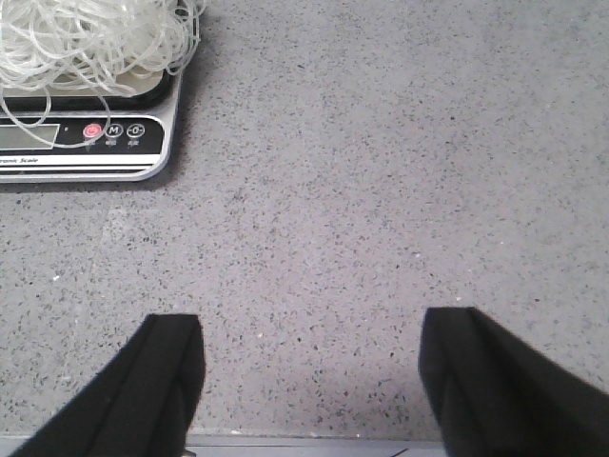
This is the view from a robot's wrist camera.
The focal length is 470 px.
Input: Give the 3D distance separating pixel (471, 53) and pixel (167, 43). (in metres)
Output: They're about 0.242 m apart.
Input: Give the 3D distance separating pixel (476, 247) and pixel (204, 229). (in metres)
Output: They're about 0.173 m apart.
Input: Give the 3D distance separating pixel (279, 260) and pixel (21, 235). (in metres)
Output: They're about 0.167 m apart.
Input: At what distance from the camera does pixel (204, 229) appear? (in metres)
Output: Depth: 0.304 m.
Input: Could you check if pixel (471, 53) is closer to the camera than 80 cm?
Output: Yes.
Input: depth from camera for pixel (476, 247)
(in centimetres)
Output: I'd say 29.6 cm.
